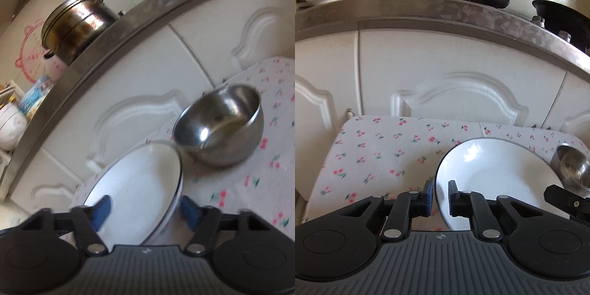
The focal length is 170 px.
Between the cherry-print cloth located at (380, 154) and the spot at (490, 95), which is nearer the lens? The cherry-print cloth located at (380, 154)
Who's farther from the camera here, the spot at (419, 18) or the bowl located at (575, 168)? The bowl located at (575, 168)
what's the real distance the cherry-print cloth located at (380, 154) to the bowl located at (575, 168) 29.2 cm
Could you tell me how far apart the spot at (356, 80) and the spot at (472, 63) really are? 18.4 cm
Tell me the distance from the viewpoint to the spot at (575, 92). 26.1 cm
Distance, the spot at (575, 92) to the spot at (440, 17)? 30.8 cm
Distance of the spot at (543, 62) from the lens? 22.3 cm
